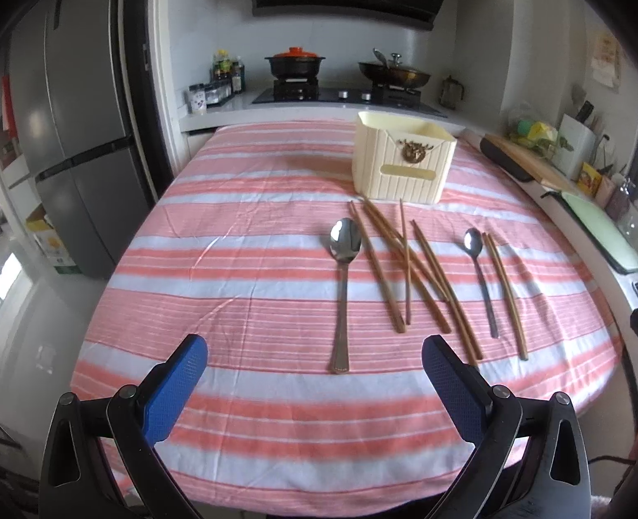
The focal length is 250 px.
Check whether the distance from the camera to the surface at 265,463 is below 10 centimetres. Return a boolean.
False
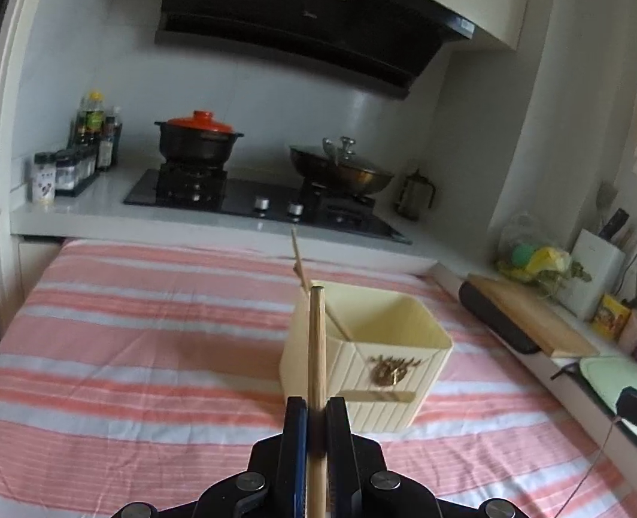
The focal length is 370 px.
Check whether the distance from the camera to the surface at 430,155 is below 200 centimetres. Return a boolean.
True
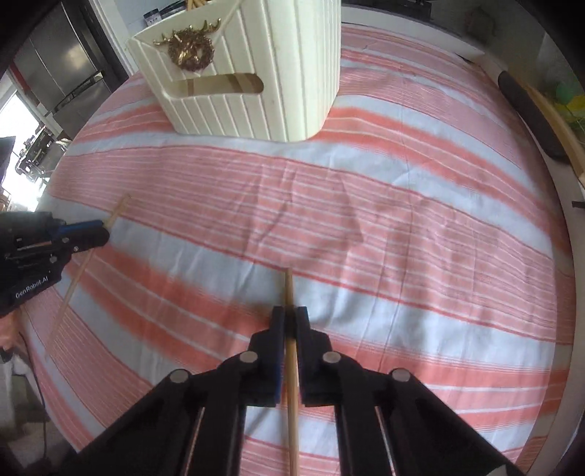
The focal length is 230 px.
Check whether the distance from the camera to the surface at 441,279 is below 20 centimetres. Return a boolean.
True
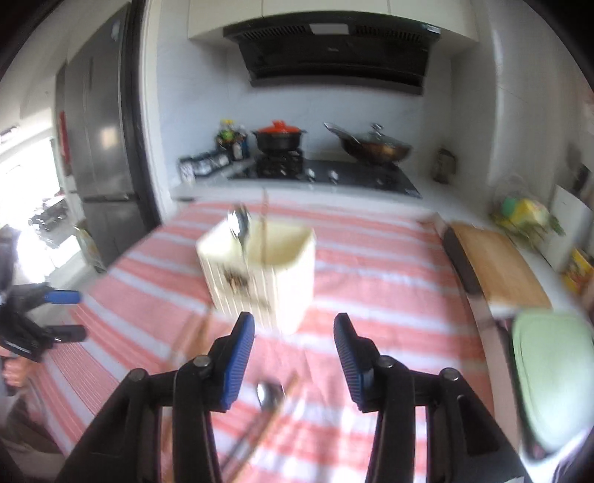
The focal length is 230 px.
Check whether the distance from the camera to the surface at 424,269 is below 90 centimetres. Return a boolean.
True
